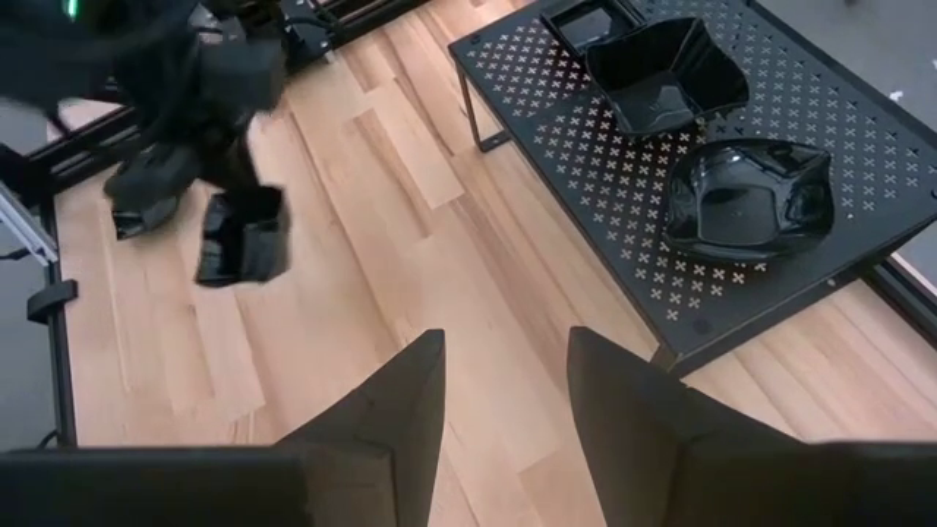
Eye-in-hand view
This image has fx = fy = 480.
The left-right offset of the wavy at pixel x=750, y=198 with respect to the end effector is 7 inches to the right.
Relative to the end effector, the angular at pixel x=666, y=70 falls on the right.
The up/down move of the end effector in its own frame that lines it up with the angular at pixel x=666, y=70 is 3 inches up.
Relative to the camera, the angular at pixel x=666, y=70 sits at a depth of 14 inches.
